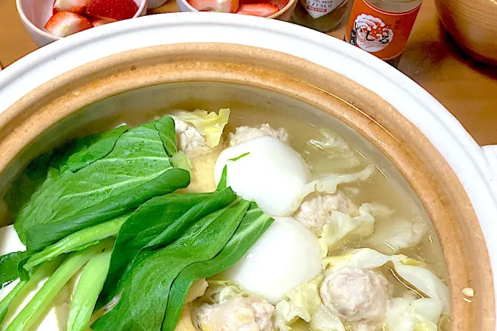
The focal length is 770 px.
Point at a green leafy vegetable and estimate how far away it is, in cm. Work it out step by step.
Pixel: (103, 186)
Opposite edges: (18, 234), (174, 146)
Size in the image = √((174 - 18)² + (234 - 146)²) = 179 px
Actual size ≈ 9.2 cm
Distance = focal length × actual size / size in the image = 770 × 9.2 / 179 = 39.6 cm
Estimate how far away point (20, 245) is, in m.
0.398
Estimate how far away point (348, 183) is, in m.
0.427
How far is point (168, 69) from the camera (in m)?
0.407
